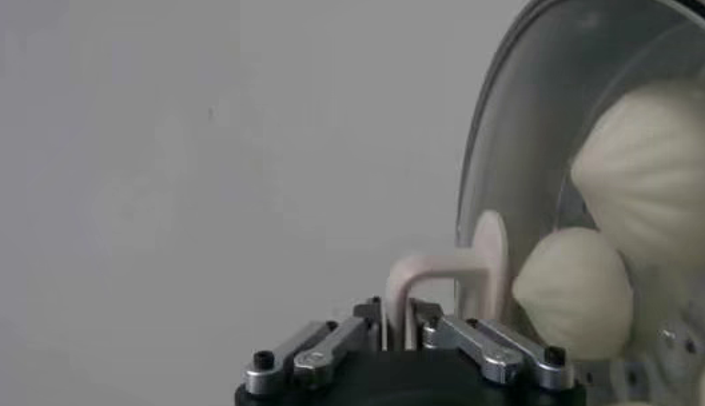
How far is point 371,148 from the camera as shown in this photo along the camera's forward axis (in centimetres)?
48.5

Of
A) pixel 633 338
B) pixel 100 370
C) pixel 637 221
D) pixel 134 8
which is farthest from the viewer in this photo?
pixel 100 370

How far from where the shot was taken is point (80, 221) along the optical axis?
50.2 cm

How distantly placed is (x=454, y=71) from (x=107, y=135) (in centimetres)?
38.4

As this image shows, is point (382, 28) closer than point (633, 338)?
No

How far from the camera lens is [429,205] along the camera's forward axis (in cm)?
49.2

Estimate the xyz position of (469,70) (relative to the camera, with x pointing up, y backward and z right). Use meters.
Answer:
(0.144, -0.472, 0.127)

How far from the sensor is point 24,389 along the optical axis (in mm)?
531

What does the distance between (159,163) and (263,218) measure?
128 mm

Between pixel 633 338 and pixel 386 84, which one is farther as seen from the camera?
pixel 386 84

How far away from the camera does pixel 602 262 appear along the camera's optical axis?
226mm

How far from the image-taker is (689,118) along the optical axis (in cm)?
14.9

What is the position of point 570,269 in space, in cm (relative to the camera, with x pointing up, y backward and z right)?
(-3.6, -23.2, 11.9)

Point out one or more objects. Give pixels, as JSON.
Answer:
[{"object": "cover", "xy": [529, 156]}]

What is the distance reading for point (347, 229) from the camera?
49.7cm

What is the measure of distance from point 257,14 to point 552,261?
1.264 ft

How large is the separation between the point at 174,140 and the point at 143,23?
124 millimetres

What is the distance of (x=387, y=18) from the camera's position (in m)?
0.47
